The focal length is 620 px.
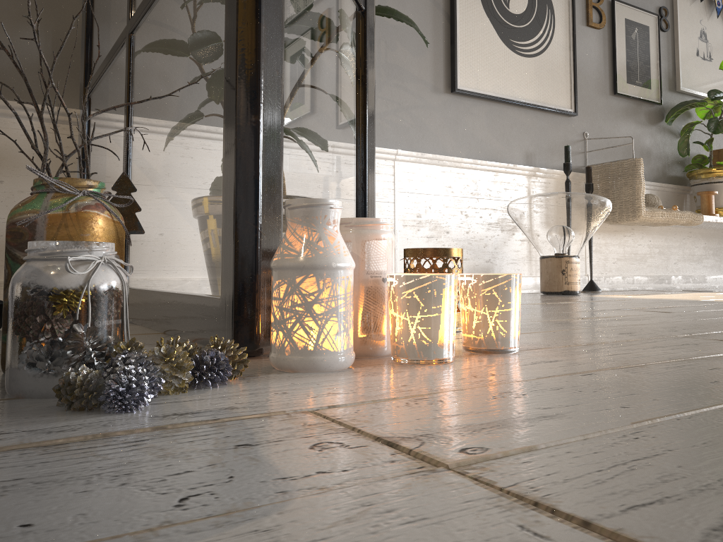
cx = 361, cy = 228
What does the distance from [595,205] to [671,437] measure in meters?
2.26

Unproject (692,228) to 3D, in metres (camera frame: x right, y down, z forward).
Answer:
(1.96, 0.00, 3.70)

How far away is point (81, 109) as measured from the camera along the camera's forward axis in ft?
6.21

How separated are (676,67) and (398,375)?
147 inches

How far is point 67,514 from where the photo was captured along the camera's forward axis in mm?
264

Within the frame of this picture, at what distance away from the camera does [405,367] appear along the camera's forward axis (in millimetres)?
666

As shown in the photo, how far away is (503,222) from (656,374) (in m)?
2.30

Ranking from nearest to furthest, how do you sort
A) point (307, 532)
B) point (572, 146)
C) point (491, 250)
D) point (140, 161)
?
1. point (307, 532)
2. point (140, 161)
3. point (491, 250)
4. point (572, 146)

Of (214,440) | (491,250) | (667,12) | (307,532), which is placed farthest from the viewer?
(667,12)

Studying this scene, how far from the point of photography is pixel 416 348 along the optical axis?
67 centimetres

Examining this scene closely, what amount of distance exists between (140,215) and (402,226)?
146cm

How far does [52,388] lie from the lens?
1.50 feet

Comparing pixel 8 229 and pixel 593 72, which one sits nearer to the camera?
pixel 8 229

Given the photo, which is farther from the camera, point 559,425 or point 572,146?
point 572,146

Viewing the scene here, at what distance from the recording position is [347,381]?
0.58 metres

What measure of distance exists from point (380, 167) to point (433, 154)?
0.94 ft

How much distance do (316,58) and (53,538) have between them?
0.85 meters

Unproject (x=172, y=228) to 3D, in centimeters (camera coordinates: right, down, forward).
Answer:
(-31, 0, 104)

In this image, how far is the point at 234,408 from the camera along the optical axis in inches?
18.2

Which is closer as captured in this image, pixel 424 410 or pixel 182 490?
pixel 182 490

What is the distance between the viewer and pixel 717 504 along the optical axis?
273mm

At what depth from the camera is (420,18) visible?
269cm

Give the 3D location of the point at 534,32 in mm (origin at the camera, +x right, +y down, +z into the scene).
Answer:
(838, -949, 3031)
